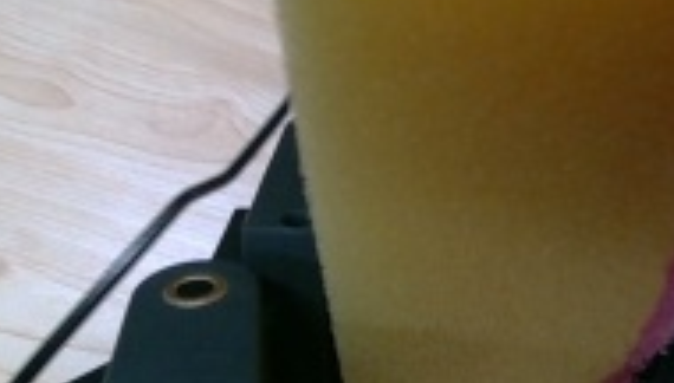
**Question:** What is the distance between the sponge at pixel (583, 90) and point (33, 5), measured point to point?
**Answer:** Estimated: 28.9 cm.

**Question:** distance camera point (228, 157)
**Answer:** The depth is 24.2 cm.

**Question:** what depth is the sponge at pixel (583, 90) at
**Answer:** Around 3.6 cm.

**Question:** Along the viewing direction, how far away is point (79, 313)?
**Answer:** Looks like 21.4 cm.

